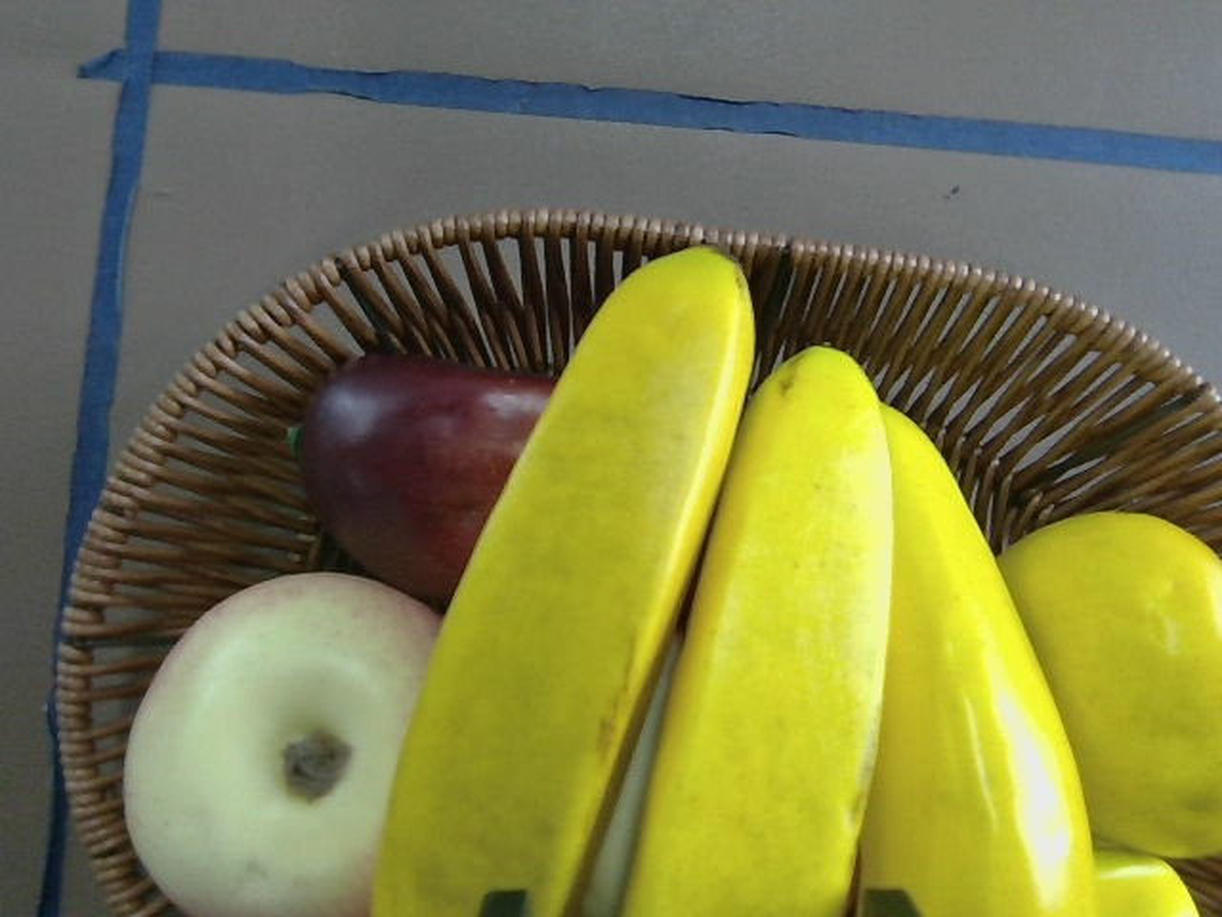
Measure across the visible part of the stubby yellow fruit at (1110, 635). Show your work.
Actual span ≈ 7.4 cm
Endpoints: (1110, 512), (1110, 847)
Apparent span = 847 - 512 = 335 px
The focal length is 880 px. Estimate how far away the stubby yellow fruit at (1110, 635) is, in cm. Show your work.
Distance from the camera = focal length · actual span / apparent span = 880 · 7.4 / 335 = 19.4 cm
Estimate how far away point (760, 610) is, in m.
0.155
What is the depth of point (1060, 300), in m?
0.213
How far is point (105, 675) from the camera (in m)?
0.217
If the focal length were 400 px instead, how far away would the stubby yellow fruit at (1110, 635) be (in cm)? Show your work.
Distance from the camera = focal length · actual span / apparent span = 400 · 7.4 / 335 = 8.8 cm
